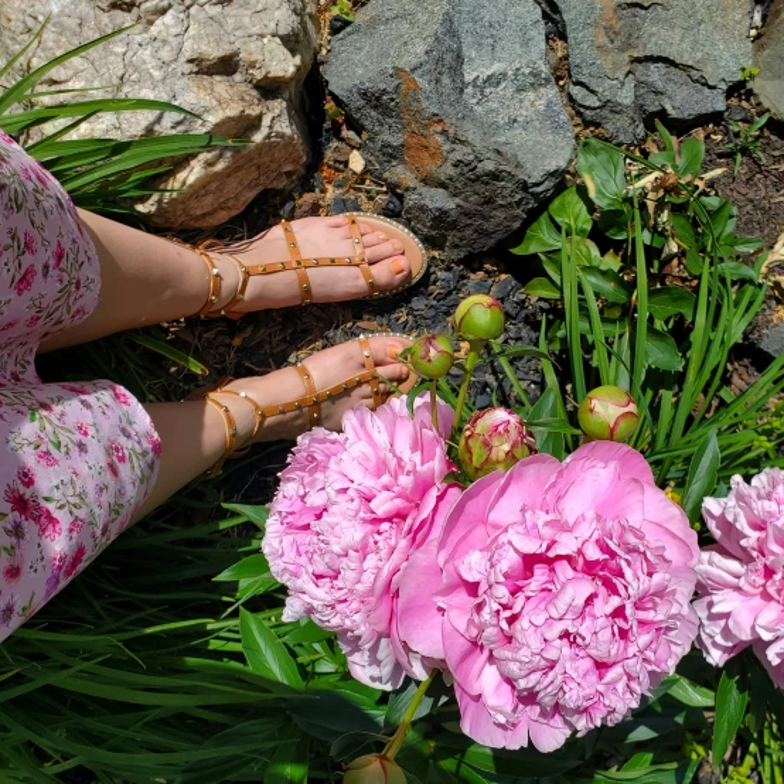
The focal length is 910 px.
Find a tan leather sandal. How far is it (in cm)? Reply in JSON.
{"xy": [309, 263], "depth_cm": 95.1}
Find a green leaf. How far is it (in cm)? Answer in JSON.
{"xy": [87, 109], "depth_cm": 83.7}
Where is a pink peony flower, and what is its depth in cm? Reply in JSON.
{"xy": [554, 595], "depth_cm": 50.2}
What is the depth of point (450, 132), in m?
0.905
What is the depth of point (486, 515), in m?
0.512
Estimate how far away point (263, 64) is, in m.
0.890
